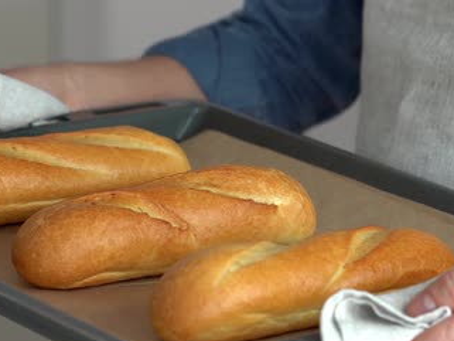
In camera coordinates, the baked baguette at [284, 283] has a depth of 1.5 m.
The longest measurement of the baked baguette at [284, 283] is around 0.2 m.
